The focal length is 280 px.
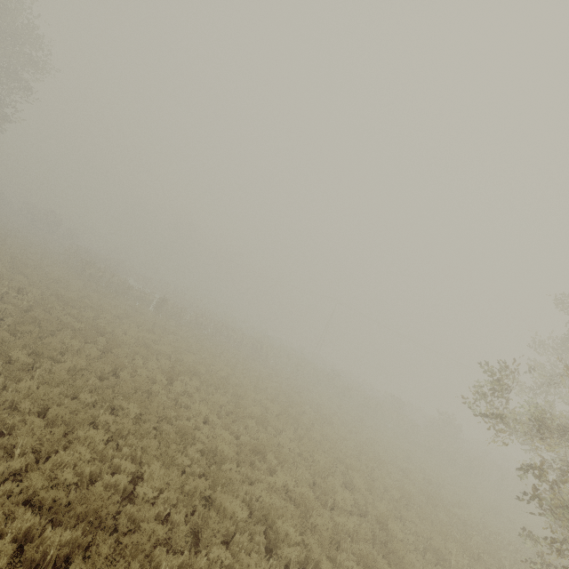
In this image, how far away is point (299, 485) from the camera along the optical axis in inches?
348

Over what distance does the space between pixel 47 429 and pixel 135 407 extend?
7.30 ft

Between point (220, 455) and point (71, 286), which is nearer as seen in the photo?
point (220, 455)

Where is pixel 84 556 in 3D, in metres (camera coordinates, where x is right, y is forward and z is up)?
(-3.33, 4.73, -4.53)

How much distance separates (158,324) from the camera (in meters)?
21.5

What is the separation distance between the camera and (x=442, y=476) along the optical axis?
18.1 metres

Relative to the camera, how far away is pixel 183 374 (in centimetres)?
1338

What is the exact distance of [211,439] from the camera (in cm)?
962

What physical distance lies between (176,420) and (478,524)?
1425cm

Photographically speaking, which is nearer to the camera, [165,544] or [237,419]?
[165,544]

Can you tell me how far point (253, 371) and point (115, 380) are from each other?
1190cm

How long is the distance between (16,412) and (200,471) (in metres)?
4.64

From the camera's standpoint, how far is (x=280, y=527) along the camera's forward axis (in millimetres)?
6715

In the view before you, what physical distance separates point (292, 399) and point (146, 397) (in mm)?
9914

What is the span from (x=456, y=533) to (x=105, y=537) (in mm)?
13515

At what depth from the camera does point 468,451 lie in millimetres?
28047

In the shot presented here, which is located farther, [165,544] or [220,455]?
[220,455]

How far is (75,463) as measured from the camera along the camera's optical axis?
19.9ft

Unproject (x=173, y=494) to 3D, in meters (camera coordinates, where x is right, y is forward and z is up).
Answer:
(-2.48, 6.38, -4.72)

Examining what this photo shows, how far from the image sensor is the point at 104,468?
253 inches

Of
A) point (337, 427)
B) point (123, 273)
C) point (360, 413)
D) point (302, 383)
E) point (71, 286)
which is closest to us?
point (337, 427)

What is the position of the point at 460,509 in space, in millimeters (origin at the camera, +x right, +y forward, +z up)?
(8072, 13078, -10360)

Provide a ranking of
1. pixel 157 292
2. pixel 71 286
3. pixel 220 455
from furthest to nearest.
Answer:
pixel 157 292, pixel 71 286, pixel 220 455
